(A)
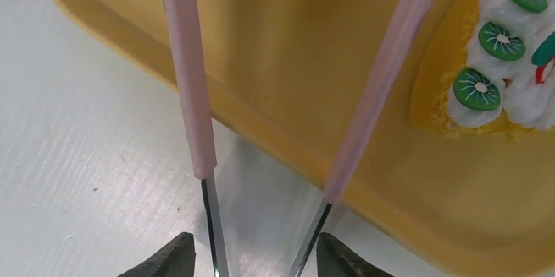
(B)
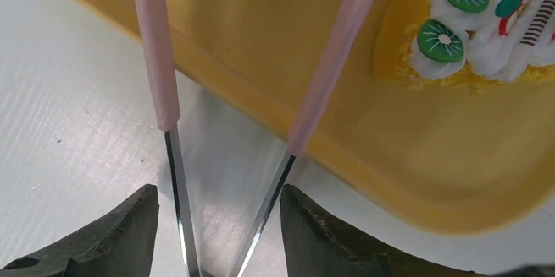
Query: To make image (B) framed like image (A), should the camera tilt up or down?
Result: Up.
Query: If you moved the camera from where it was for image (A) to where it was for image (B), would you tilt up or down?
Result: Down.
